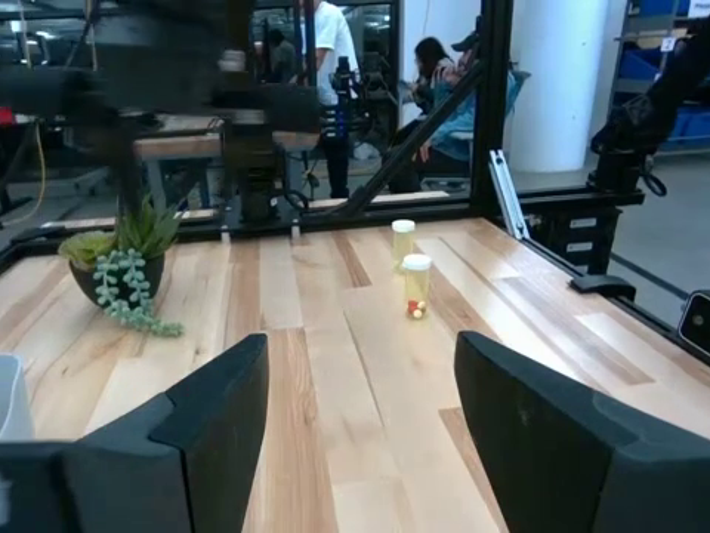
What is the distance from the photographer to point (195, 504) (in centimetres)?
6.3

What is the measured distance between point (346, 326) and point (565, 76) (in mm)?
3860

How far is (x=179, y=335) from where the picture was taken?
47.3cm

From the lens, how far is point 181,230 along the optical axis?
29.22 inches

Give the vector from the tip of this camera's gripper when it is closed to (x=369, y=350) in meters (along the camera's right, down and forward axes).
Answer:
(0.009, 0.057, 0.334)

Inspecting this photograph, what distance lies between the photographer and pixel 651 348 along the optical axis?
1.435ft

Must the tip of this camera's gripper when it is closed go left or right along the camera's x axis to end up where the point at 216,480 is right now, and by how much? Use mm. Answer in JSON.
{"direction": "left", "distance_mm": 24}

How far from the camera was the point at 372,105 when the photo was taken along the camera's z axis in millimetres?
2572

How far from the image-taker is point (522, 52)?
11.899 feet

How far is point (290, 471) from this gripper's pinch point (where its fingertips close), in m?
0.236

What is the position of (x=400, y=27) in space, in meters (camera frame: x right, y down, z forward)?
(0.303, -1.642, 3.322)

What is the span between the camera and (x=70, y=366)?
1.385ft

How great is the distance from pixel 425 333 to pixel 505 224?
37.0 centimetres

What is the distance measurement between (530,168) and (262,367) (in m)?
4.139

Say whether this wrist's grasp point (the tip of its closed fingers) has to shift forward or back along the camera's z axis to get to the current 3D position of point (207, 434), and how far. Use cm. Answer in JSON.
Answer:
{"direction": "back", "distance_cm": 4.4}

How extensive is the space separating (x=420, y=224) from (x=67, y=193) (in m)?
3.909

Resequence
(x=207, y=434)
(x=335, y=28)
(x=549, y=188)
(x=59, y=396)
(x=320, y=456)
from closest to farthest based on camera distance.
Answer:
(x=207, y=434) → (x=320, y=456) → (x=59, y=396) → (x=549, y=188) → (x=335, y=28)

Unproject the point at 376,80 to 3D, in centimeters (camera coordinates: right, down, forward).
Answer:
(10.7, -97.2, 252.8)

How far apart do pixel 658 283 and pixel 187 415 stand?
2.887 m

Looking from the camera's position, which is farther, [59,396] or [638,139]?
[638,139]

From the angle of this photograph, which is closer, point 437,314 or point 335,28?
point 437,314

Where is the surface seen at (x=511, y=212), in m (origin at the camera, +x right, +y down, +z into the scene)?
(0.232, -0.081, 0.733)

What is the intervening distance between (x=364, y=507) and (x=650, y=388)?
9.92 inches

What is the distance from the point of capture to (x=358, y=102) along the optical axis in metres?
2.514

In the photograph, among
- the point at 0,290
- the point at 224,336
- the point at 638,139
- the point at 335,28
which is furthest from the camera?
the point at 335,28

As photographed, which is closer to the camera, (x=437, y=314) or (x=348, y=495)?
(x=348, y=495)

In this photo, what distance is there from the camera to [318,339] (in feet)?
1.515
